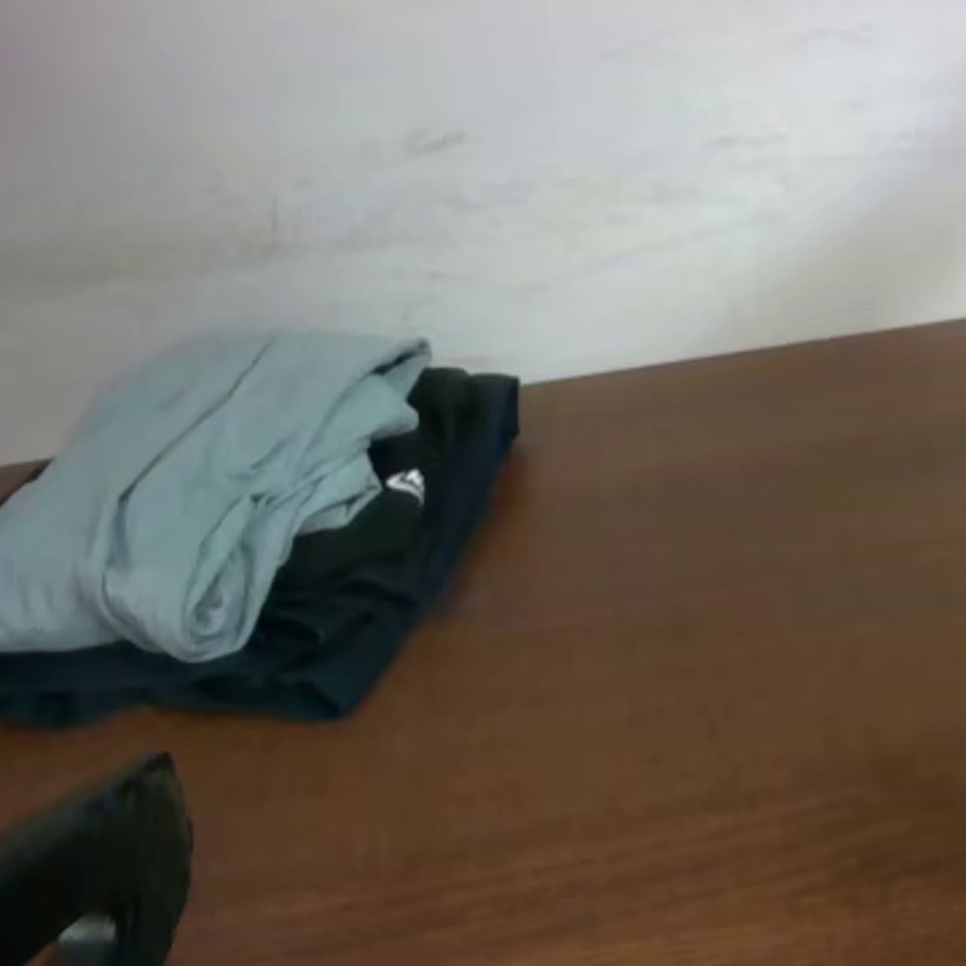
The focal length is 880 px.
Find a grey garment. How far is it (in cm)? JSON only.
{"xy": [213, 465], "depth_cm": 39.0}
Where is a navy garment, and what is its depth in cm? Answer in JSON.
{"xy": [366, 572], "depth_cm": 38.2}
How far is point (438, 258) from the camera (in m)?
0.580
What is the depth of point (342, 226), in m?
0.563
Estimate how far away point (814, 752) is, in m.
0.310
